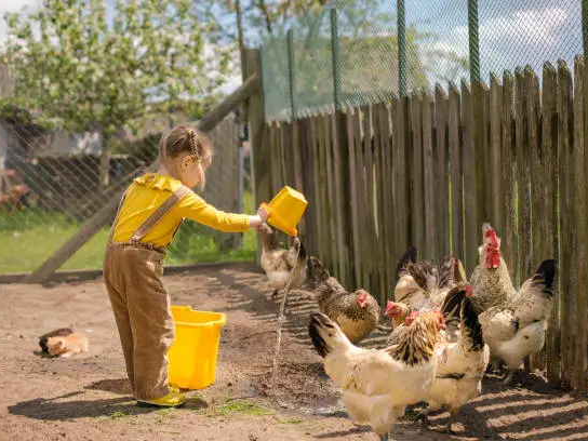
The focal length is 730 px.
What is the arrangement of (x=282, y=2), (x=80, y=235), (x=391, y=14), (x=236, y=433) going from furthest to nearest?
(x=282, y=2)
(x=80, y=235)
(x=391, y=14)
(x=236, y=433)

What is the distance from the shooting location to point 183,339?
14.5 ft

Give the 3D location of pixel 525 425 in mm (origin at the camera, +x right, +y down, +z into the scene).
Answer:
(1200, 1060, 3769)

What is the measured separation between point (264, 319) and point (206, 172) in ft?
15.5

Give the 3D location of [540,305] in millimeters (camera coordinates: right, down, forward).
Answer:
(1412, 485, 4163)

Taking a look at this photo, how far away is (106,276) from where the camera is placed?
165 inches

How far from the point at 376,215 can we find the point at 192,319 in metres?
2.23

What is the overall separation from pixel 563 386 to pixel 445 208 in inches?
61.3

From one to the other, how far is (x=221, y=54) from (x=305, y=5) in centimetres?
776

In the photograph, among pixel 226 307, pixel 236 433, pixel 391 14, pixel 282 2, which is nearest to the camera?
pixel 236 433

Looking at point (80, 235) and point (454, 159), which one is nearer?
point (454, 159)

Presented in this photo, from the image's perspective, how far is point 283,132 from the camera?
8.41 m

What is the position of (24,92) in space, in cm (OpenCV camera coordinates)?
(-590, -280, 1582)

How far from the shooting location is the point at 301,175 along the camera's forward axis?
7966mm

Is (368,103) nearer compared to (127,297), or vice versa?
(127,297)

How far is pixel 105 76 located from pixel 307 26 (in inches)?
317

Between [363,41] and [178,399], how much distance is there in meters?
3.78

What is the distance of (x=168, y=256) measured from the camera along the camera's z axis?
1009cm

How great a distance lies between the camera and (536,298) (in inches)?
164

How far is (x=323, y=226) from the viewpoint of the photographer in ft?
24.8

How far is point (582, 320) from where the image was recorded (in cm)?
402

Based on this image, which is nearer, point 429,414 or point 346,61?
point 429,414

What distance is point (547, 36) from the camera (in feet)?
13.3
